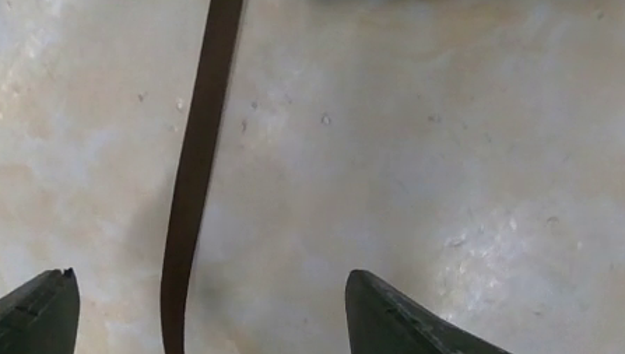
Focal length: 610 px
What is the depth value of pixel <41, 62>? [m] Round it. It's about 0.17 metres away.
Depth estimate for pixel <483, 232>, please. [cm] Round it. Roughly 17 centimetres.
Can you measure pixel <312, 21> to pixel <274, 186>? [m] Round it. Around 0.05 metres, point to point.
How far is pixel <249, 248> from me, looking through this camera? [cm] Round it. Close to 17 centimetres.
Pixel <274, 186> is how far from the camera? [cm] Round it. Roughly 17 centimetres from the viewpoint.
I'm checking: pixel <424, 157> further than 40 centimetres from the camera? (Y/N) N
